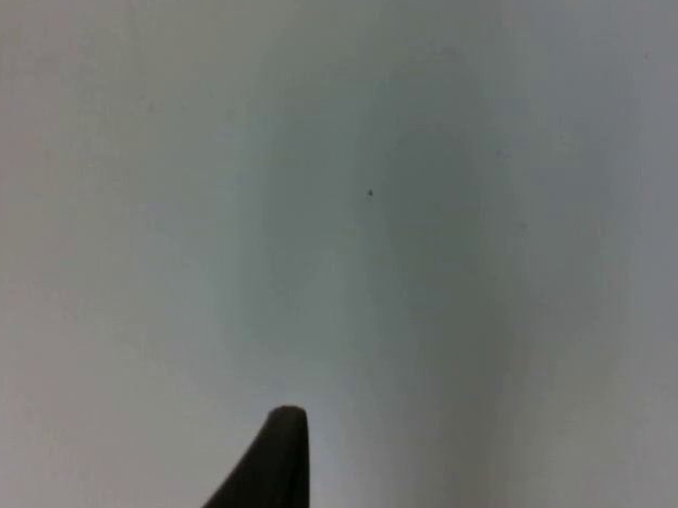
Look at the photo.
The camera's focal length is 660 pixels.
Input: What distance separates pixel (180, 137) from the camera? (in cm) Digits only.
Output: 32.2
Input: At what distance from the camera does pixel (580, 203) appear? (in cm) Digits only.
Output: 31.8
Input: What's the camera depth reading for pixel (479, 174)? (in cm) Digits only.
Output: 32.0
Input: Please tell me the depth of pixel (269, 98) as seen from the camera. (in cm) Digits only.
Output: 32.4
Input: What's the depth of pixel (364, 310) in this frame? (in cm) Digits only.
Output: 31.3
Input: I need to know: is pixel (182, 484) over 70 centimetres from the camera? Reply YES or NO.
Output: NO
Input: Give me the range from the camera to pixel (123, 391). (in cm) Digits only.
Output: 31.0
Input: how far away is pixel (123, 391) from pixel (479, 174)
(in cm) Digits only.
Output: 19.7
